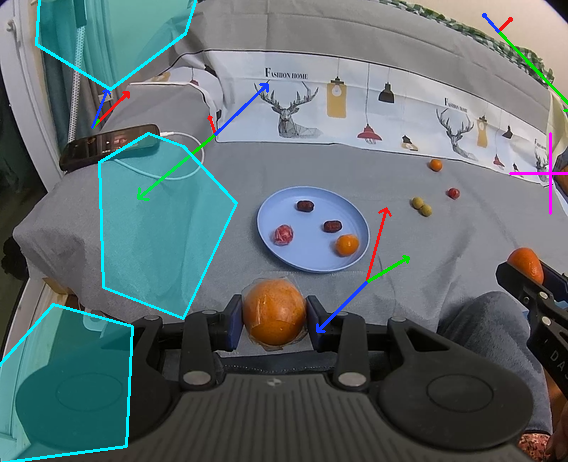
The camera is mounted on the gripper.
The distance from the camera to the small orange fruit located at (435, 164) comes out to 0.638 m.
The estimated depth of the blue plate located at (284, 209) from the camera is 0.493 m.
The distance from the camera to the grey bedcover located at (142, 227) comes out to 0.286 m.
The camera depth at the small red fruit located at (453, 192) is 0.574 m.
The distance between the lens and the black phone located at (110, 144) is 0.322 m.
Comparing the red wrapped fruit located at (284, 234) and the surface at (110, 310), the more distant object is the red wrapped fruit located at (284, 234).
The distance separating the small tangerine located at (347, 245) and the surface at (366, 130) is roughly 0.478 m.
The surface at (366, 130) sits 0.725 m from the camera.
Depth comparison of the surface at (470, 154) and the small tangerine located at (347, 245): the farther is the surface at (470, 154).
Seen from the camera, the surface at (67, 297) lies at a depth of 0.889 m.
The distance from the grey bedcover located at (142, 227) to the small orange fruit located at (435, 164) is 0.736 m.
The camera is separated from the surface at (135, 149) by 0.326 m.
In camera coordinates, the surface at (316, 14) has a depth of 0.562 m.
